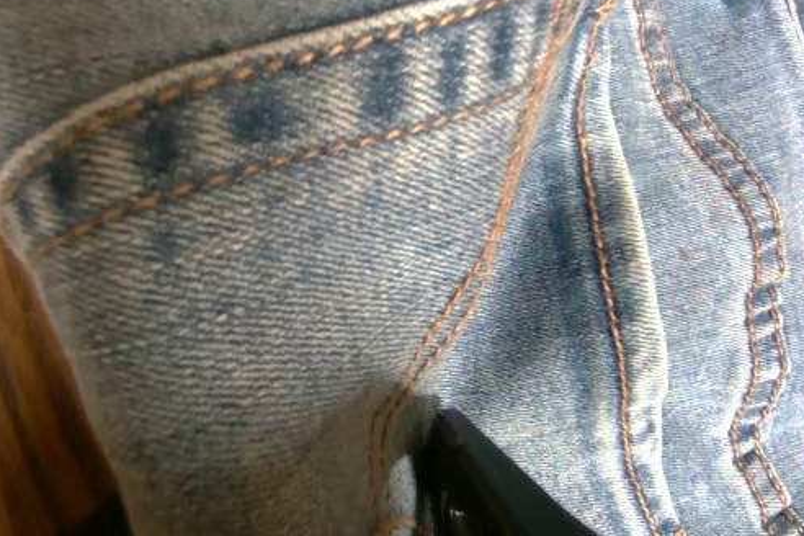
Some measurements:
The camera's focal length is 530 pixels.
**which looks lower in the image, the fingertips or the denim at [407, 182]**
In the image, the fingertips appear lower than the denim at [407, 182].

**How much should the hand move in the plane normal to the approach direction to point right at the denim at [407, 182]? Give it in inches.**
You'd move 0.5 in to the right and 1.8 in up.

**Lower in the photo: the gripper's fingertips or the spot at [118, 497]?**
In the photo, the spot at [118, 497] appears lower than the gripper's fingertips.

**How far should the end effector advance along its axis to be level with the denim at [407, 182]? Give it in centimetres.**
The denim at [407, 182] is 0.6 cm ahead.

